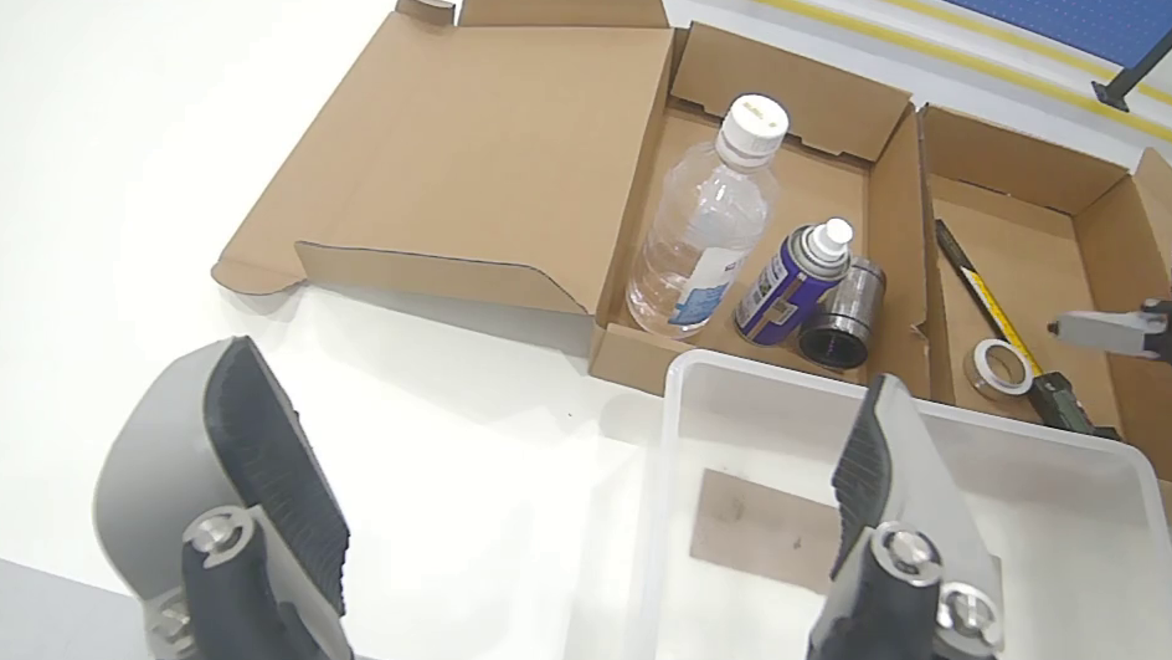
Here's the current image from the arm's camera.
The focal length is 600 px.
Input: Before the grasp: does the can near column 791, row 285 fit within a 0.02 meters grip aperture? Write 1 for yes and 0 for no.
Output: 0
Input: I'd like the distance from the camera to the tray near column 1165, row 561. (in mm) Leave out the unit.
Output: 307
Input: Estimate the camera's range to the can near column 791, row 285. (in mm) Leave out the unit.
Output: 380
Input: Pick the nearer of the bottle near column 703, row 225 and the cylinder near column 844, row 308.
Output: bottle
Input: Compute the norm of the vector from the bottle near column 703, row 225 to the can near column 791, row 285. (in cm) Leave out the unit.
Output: 9.0
